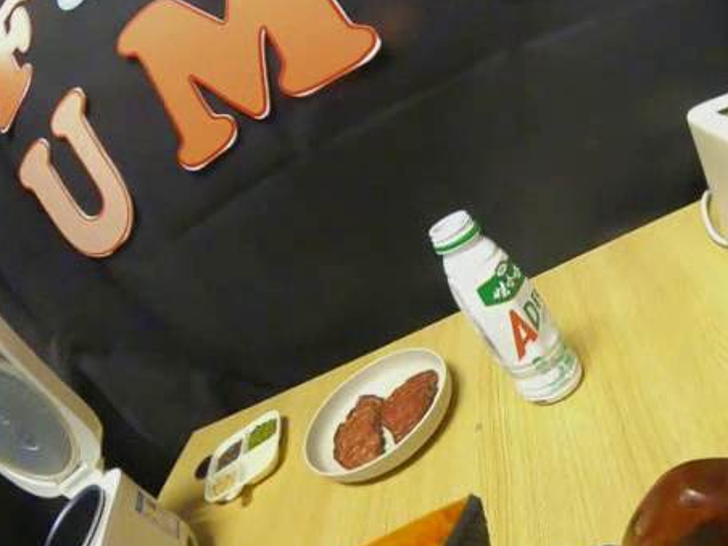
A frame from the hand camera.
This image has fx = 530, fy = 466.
Distance of the point at (287, 181) from the lens?
Answer:
0.505 meters
Distance of the point at (364, 208) from the lens?
Answer:
0.504 meters
Distance of the point at (651, 86) from the lens?
Answer:
0.373 meters
Distance of the point at (319, 118) from the lens?
Answer:
0.464 meters
